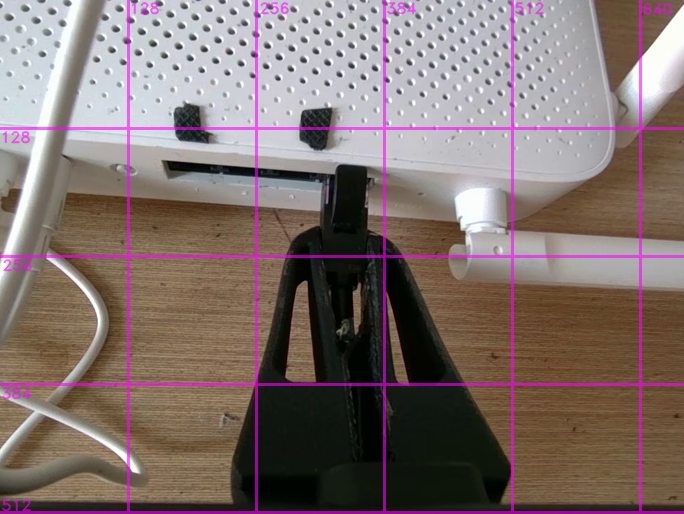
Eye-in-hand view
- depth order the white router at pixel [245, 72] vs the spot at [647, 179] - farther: The spot at [647, 179].
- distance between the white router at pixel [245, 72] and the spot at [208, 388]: 0.089 meters.
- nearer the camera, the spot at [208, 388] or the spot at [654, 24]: The spot at [208, 388].
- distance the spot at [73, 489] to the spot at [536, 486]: 0.136 meters.
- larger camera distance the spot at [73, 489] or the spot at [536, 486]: The spot at [536, 486].
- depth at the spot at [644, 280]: 0.144 meters.
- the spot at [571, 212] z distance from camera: 0.171 meters.
